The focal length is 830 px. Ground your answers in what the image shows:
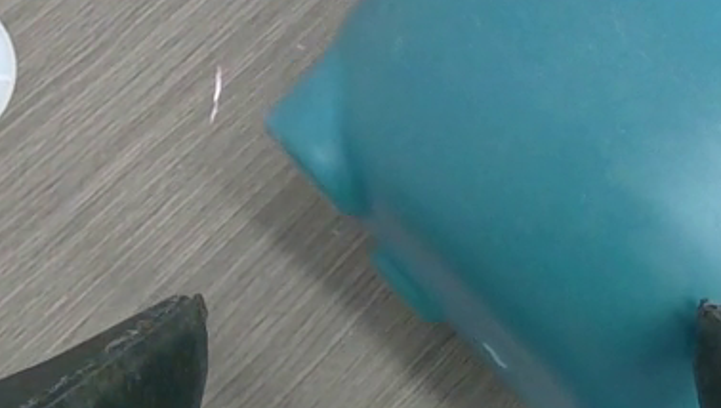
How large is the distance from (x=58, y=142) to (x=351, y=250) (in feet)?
0.43

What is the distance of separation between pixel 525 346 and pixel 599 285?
0.02 m

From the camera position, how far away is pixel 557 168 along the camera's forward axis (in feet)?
0.51

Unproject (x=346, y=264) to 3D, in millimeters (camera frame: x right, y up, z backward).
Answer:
(-5, -25, -347)

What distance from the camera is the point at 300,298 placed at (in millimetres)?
344

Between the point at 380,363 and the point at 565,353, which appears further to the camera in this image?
the point at 380,363

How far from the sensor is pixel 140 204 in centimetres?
35.5

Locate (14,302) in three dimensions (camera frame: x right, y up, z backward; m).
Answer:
(-0.137, -0.040, -0.346)

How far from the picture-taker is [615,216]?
0.15 meters

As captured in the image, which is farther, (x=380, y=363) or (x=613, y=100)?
(x=380, y=363)

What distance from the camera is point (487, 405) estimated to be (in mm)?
331

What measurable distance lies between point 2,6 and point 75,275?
125 millimetres

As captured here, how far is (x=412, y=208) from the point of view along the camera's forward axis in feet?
0.58

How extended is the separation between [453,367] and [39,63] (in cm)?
21.9

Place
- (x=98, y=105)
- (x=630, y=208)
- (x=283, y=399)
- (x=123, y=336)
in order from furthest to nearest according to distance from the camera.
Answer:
(x=98, y=105)
(x=283, y=399)
(x=630, y=208)
(x=123, y=336)

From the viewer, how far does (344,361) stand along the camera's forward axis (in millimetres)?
337

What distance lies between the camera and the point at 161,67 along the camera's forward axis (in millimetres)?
370

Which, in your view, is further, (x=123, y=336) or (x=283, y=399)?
(x=283, y=399)

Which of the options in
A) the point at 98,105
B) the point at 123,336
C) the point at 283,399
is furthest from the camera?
the point at 98,105

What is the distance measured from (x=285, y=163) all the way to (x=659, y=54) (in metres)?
0.23

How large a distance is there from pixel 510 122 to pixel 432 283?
0.169 feet

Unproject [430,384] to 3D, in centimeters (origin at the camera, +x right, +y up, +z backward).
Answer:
(2.9, -7.4, -33.4)

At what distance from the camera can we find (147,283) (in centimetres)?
34.7
